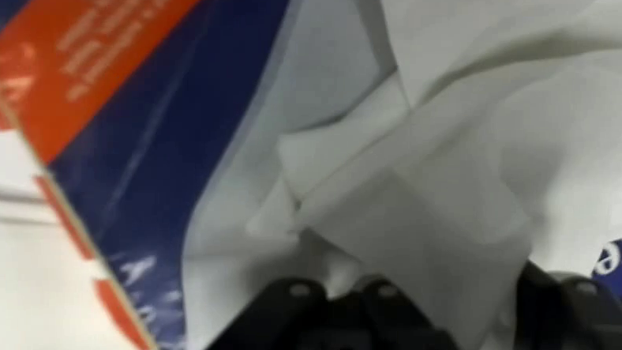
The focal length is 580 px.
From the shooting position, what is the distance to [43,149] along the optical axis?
0.435 feet

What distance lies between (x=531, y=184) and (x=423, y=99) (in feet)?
0.123

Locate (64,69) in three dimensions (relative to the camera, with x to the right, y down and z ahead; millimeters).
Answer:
(-53, -23, 130)

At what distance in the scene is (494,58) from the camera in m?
0.155

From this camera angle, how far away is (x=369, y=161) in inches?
5.94

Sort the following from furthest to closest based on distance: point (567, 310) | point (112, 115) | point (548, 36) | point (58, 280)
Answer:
point (58, 280) → point (548, 36) → point (112, 115) → point (567, 310)

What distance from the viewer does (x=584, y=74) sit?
154 millimetres

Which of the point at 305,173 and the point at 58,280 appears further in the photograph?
the point at 58,280

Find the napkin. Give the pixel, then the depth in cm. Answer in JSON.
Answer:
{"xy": [512, 136], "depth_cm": 15.3}

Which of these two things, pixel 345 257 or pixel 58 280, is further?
pixel 58 280

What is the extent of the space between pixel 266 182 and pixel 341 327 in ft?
0.147

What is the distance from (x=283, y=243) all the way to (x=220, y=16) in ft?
0.190

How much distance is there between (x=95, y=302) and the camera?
18.6 centimetres

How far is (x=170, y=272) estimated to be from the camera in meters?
0.147

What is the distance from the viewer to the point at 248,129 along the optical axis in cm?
14.4

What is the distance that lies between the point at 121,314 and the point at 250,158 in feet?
0.193

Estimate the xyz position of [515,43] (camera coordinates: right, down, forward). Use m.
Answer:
(0.055, -0.035, 0.155)

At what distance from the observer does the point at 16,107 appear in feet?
0.424
